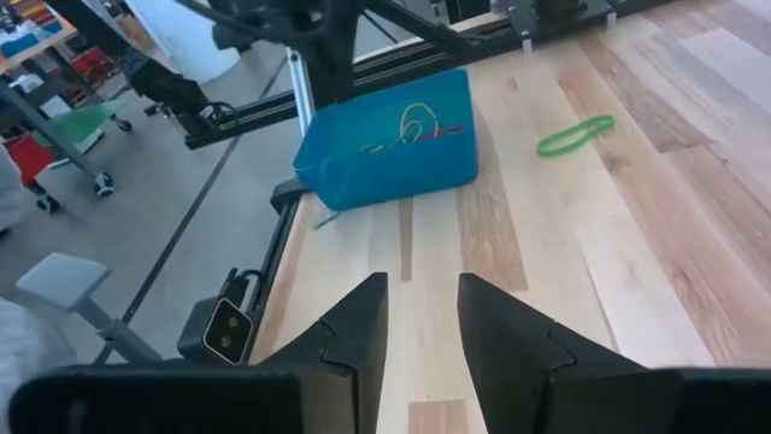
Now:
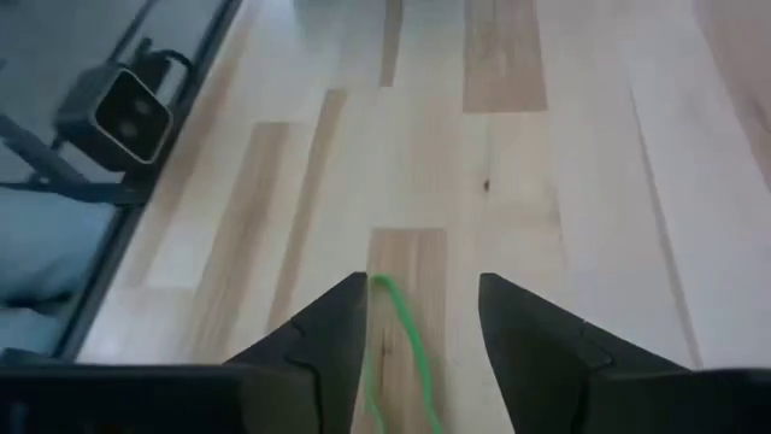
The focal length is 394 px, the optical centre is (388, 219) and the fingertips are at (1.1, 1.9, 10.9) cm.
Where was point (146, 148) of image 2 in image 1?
[236, 353]
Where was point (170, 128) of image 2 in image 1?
[251, 330]
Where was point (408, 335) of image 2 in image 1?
out of view
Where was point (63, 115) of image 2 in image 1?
[183, 341]
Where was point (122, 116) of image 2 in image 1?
[221, 333]
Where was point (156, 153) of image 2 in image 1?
[242, 354]
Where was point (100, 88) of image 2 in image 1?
[208, 318]
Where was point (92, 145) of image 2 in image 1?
[200, 358]
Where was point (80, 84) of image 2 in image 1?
[194, 317]
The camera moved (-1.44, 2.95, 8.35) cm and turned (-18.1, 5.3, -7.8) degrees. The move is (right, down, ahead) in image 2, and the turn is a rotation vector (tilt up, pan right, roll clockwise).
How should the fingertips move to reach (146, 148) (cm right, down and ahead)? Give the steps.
In image 1: (236, 353)
Lens distortion: small
Without the rotation = (236, 353) rotated by (18.1, -5.3, 7.8) degrees = (192, 203)
Parallax in y = 203 - 148 = 55 px
Pixels from centre = 203 - 219 = -16 px
Depth = (focal length * move down - pixels from centre * move ahead) / parallax = (394 * 2.95 - (-16) * 8.35) / 55 = (1162.3 - (-133.6)) / 55 = 1295.9 / 55 = 23.6 cm
Right of the camera ≈ -14.7 cm
Down from the camera ≈ -4.2 cm
Offset = (right, down, depth) - fingertips = (-14.7, -4.2, 23.6) - (1.1, 1.9, 10.9) = (-15.8, -6.1, 12.7) cm
Would closing now pinch that exact spot? no
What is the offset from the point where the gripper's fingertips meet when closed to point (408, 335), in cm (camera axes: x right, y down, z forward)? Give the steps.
In image 1: out of view, so can't triangulate
Estimated depth ≈ 17.3 cm
Right of the camera = (x - centre x) * depth / focal length = (408 - 388) * 17.3 / 394 = 0.9 cm
Down from the camera = (y - centre y) * depth / focal length = (335 - 219) * 17.3 / 394 = 5.1 cm
Offset = (right, down, depth) - fingertips = (0.9, 5.1, 17.3) - (1.1, 1.9, 10.9) = (-0.2, 3.2, 6.4) cm
Would closing now pinch that exact spot? no
